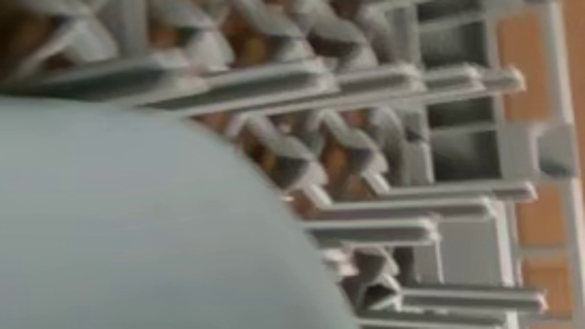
> How far is the point at 509,56 from me, looking through this camera? Roughly is fine. Tell me briefly.
Depth: 15 inches.
> How far is the point at 502,212 from me, looking through this camera? Roughly is fine. Tell me briefly.
Depth: 15 inches.
> How far is the point at 45,52 from me, looking through this camera? Roughly is fine. Tell me briefly.
Depth: 8 inches.
> How far is the point at 487,165 from me, looking through this camera? Roughly is fine. Tell me briefly.
Depth: 15 inches.
